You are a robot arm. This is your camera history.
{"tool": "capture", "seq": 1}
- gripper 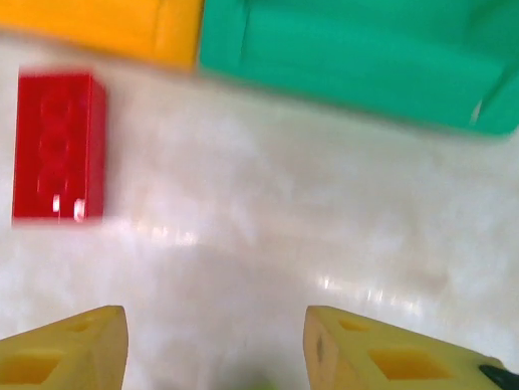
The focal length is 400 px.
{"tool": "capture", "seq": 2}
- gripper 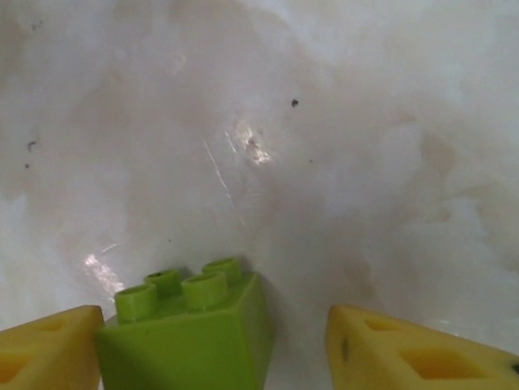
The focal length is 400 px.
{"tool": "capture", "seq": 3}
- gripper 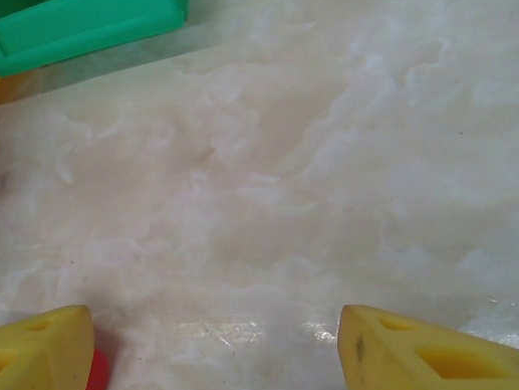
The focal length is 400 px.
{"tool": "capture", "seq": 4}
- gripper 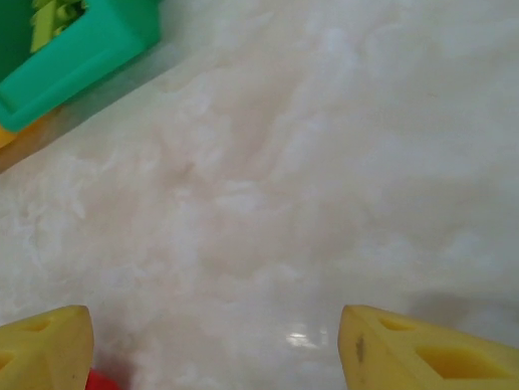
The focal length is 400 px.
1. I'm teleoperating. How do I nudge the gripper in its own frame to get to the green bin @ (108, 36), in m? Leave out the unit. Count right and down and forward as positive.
(-0.051, -0.050, 0.131)
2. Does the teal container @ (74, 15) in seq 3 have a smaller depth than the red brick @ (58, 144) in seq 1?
Nope.
